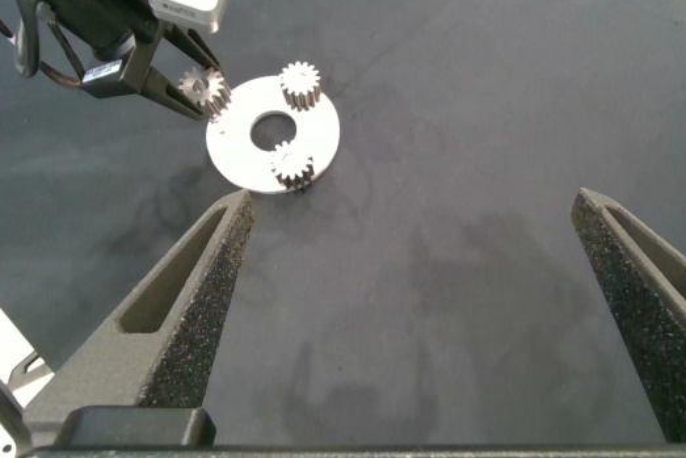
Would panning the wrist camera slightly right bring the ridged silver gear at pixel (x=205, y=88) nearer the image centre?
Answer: no
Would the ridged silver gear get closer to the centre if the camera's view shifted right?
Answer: no
